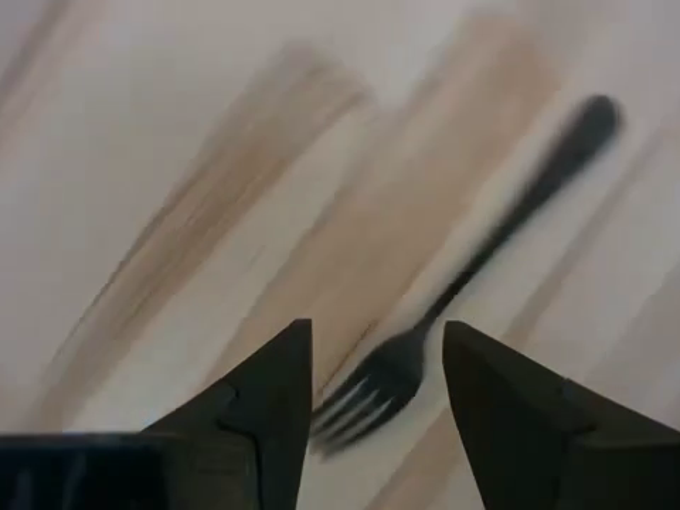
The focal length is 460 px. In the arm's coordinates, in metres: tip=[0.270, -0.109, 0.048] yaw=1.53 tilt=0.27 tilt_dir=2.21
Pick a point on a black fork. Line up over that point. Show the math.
Black fork: pixel (400, 360)
Going straight down, the gripper lands at: (337, 288)
Error right in the picture ≈ 0.023 m
Error up in the picture ≈ -0.028 m
Picture right, in the arm's axes = (cos(yaw), sin(yaw)) = (cos(1.53), sin(1.53)) = (0.041, 0.999)
Picture up, in the arm's axes = (-sin(yaw), cos(yaw)) = (-0.999, 0.041)
Move = error right · picture right + error up · picture up = 0.023 · (0.041, 0.999) + (-0.028) · (-0.999, 0.041) = (0.029, 0.022) m
Target = tip + move = (0.270, -0.109) + (0.029, 0.022) = (0.299, -0.087) m
Distance to move = √(0.029² + 0.022²) = 0.036 m
Lined up to begin with (within 0.02 m)? 0.036 ≥ 0.02, so no
